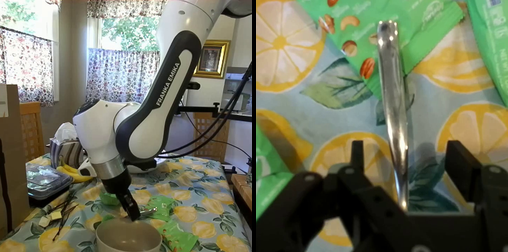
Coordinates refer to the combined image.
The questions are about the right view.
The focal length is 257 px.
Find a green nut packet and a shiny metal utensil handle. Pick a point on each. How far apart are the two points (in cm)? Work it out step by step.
Green nut packet: pixel (351, 45), depth ≈ 18.1 cm
Shiny metal utensil handle: pixel (394, 105), depth ≈ 17.6 cm
Offset in the image plane ≈ 5.2 cm
Depth offset = 18.1 − 17.6 = 0.5 cm
Straight-line distance = √(offset in the image plane² + depth offset²) = √(5.2² + 0.5²) = 5.2 cm
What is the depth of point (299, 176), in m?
0.12
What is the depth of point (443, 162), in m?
0.18
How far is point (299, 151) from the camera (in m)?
0.18
